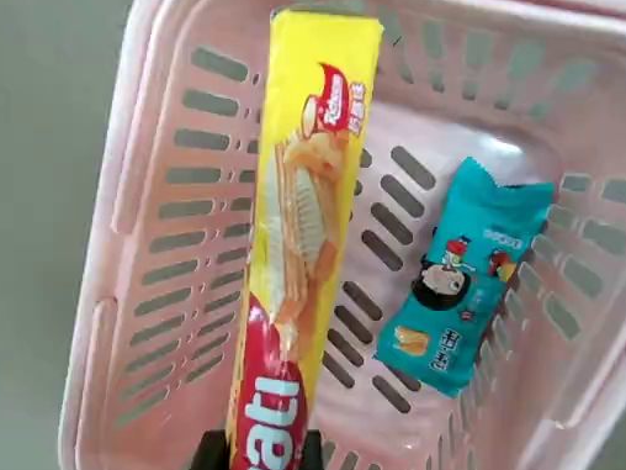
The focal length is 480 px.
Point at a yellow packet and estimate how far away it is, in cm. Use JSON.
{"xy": [323, 56], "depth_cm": 10.2}
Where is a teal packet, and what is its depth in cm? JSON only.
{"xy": [491, 222], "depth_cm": 25.3}
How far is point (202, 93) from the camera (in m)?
0.204
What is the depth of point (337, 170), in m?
0.106
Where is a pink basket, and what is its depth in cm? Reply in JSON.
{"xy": [556, 89], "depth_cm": 18.3}
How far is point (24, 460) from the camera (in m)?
0.474
